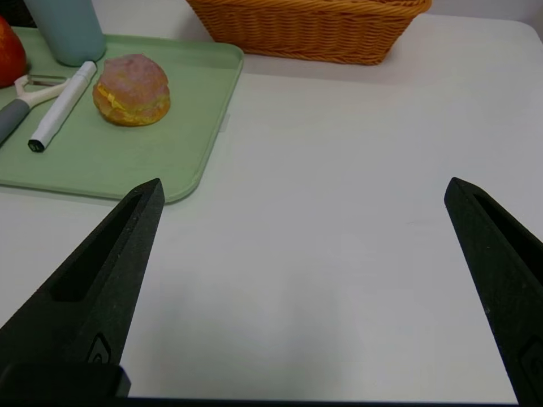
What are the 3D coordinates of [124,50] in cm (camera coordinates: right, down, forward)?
(-19.6, -20.4, 48.7)

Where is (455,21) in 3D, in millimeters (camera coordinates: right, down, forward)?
(279, -276, 552)

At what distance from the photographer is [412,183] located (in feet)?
1.122

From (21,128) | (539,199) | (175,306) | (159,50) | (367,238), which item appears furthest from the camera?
(159,50)

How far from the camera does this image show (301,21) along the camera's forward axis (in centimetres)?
42.0

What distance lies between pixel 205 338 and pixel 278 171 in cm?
16.7

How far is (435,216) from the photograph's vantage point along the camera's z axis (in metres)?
0.319

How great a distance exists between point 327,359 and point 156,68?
317 mm

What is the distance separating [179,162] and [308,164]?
0.412 ft

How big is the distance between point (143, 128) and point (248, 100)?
11.9cm

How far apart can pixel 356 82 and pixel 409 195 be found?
0.182 m

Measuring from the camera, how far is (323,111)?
408 mm

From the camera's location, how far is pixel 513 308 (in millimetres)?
82

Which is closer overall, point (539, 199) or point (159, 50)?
point (539, 199)

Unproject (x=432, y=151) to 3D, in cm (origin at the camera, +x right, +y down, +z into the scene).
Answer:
(16.3, -5.2, 37.0)

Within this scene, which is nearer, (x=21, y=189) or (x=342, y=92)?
(x=21, y=189)

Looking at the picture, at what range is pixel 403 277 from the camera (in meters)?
0.282

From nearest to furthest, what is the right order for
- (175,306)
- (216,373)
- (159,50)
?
(216,373) → (175,306) → (159,50)

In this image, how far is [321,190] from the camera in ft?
1.103

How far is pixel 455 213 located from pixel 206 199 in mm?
244

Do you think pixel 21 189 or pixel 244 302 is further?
pixel 21 189

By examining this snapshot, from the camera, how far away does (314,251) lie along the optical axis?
295 mm

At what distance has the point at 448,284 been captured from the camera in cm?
27.9
